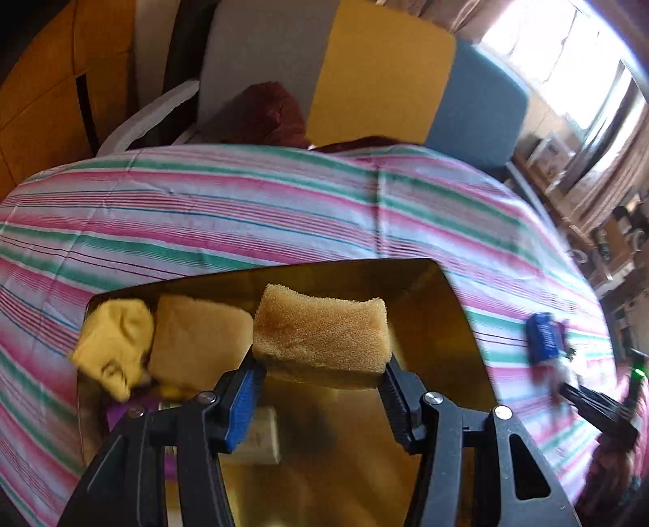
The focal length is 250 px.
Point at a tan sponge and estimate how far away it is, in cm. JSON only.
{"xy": [334, 343], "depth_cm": 10.6}
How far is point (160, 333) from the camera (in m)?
0.131
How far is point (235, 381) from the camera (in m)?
0.085
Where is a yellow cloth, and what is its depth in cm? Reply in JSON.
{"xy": [116, 335], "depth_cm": 10.8}
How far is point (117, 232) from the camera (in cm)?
20.6
